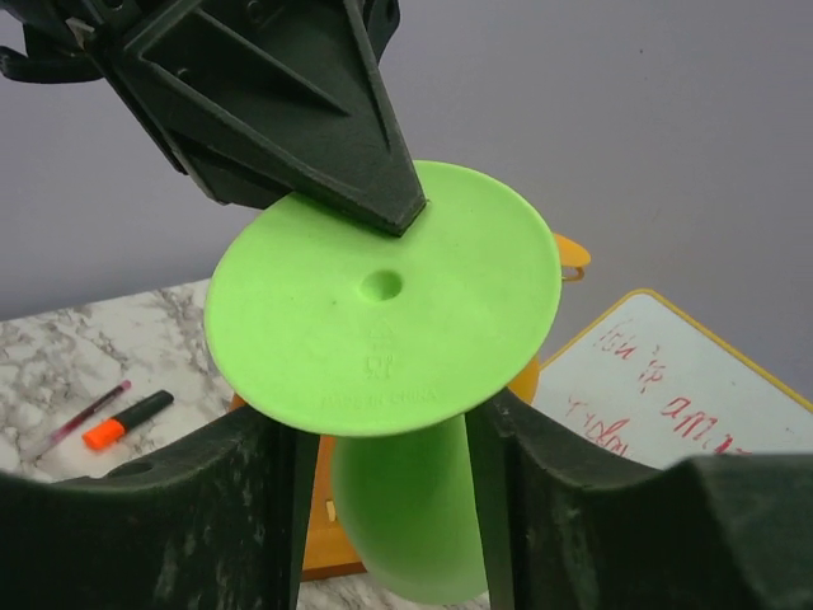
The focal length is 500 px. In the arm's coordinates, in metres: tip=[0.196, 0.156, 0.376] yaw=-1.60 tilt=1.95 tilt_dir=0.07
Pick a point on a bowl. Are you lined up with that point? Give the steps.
Bowl: pixel (408, 521)
Going straight down, the gripper lands at: (390, 373)
Error right in the image ≈ 0.015 m
Error up in the image ≈ -0.018 m
Image right, in the arm's axes = (cos(yaw), sin(yaw)) = (cos(-1.60), sin(-1.60)) = (-0.029, -1.000)
Image up, in the arm's axes = (-sin(yaw), cos(yaw)) = (1.000, -0.029)
Move = error right × image right + error up × image up = 0.015 × (-0.029, -1.000) + (-0.018) × (1.000, -0.029) = (-0.018, -0.014) m
New position = tip + move = (0.196, 0.156) + (-0.018, -0.014) = (0.178, 0.142) m
Length of the move = √((-0.018)² + (-0.014)²) = 0.023 m
Lined up (within 0.02 m)? 0.023 ≥ 0.02, so no
